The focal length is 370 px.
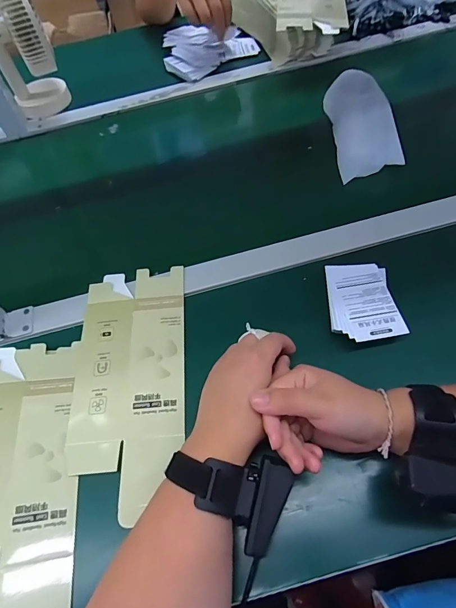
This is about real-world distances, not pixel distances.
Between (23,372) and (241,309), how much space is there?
25.0cm

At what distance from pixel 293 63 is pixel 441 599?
31.68 inches

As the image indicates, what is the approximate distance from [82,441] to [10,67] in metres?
0.686

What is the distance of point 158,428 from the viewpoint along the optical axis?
367mm

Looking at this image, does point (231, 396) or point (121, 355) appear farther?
point (121, 355)

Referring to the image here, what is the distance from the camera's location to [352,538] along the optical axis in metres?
0.310

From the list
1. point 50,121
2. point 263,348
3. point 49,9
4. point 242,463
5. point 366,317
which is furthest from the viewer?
point 49,9

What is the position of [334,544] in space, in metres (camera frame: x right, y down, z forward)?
(0.089, 0.201, 0.311)

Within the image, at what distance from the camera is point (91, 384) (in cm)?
39.9

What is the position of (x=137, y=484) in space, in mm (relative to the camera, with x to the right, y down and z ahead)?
(-83, 165, 341)

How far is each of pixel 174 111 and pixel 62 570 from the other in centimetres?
104.0

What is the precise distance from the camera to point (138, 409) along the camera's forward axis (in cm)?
37.9

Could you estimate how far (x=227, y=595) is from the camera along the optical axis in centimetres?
27.3

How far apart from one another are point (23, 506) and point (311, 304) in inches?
13.55

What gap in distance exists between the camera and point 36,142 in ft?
2.508

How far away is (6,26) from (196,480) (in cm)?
75.5

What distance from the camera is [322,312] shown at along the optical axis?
0.412 meters

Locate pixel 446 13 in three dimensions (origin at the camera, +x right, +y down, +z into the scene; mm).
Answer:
(431, -575, 735)

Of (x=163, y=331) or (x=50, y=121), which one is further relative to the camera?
(x=50, y=121)

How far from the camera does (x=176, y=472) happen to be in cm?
28.7

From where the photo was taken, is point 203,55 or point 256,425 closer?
point 256,425

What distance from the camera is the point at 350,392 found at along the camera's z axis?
0.299 metres

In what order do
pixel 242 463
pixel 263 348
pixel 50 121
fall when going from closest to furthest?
pixel 242 463, pixel 263 348, pixel 50 121
